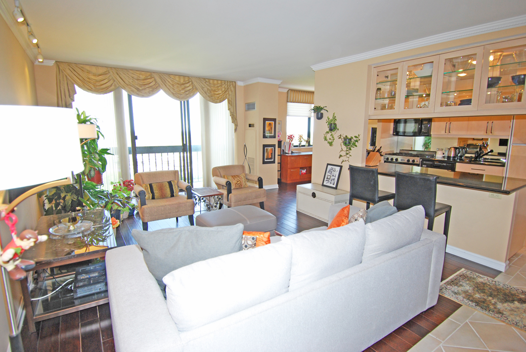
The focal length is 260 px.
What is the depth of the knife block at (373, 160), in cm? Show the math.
Edges: (365, 159), (380, 159)
Actual size ≈ 24.2 cm
Size in the image = 380 - 365 = 15 px
Distance = focal length * actual size / size in the image = 260 * 24.2 / 15 = 419.5 cm
